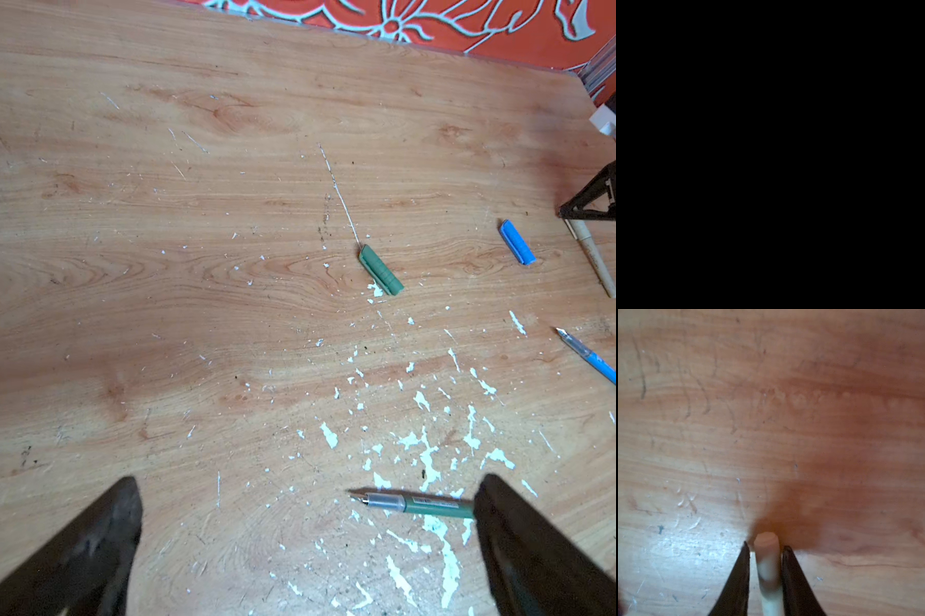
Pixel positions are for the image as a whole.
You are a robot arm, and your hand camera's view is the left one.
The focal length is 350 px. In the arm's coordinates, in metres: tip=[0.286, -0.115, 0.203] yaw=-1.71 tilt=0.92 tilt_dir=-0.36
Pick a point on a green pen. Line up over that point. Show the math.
Green pen: at (416, 503)
Where the gripper would land: (234, 476)
Offset right in the picture: about 0.147 m
Offset up in the picture: about -0.022 m
Picture right, in the arm's axes = (cos(yaw), sin(yaw)) = (cos(-1.71), sin(-1.71)) = (-0.139, -0.990)
Picture up, in the arm's axes = (-sin(yaw), cos(yaw)) = (0.990, -0.139)
Move = offset right * picture right + offset up * picture up = 0.147 * (-0.139, -0.990) + (-0.022) * (0.990, -0.139) = (-0.042, -0.142) m
New position = tip + move = (0.286, -0.115) + (-0.042, -0.142) = (0.244, -0.257) m
Distance to move = sqrt((-0.042)^2 + (-0.142)^2) = 0.148 m
Lined up already (within 0.02 m)? 0.148 >= 0.02, so no
